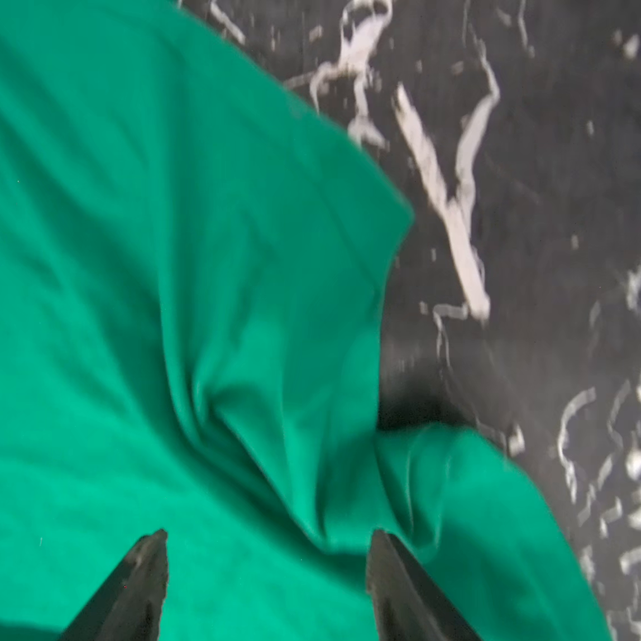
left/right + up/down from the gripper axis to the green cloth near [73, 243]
left by 85 mm; up by 51 mm
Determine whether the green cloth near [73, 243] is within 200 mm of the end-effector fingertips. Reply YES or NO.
YES
